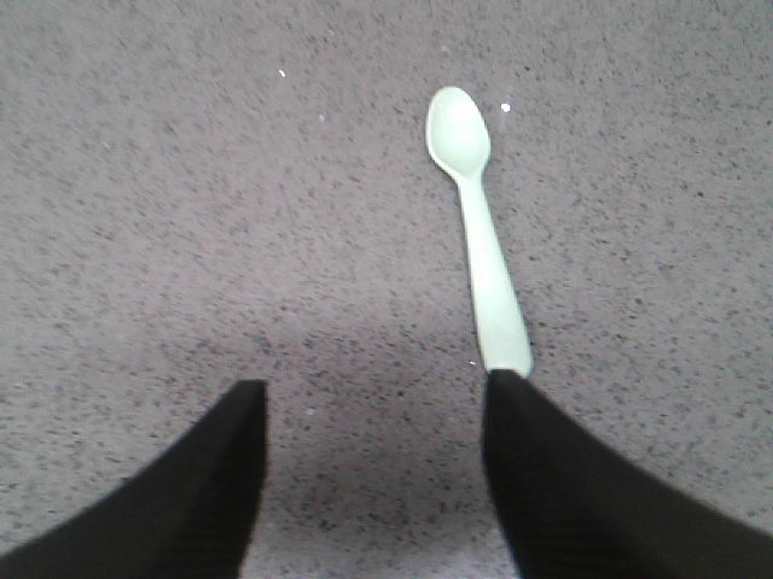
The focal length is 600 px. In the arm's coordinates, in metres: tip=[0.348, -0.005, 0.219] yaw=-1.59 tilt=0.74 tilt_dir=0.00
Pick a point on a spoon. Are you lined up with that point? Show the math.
Spoon: at (457, 135)
Going straight down, the gripper lands at: (368, 455)
Error right in the picture: about 0.046 m
Error up in the picture: about 0.163 m
Picture right, in the arm's axes = (cos(yaw), sin(yaw)) = (cos(-1.59), sin(-1.59)) = (-0.019, -1.000)
Picture up, in the arm's axes = (-sin(yaw), cos(yaw)) = (1.000, -0.019)
Move = error right * picture right + error up * picture up = 0.046 * (-0.019, -1.000) + 0.163 * (1.000, -0.019) = (0.162, -0.049) m
New position = tip + move = (0.348, -0.005) + (0.162, -0.049) = (0.510, -0.054) m
Distance to move = sqrt(0.162^2 + (-0.049)^2) = 0.169 m
Lined up (within 0.02 m)? 0.169 >= 0.02, so no
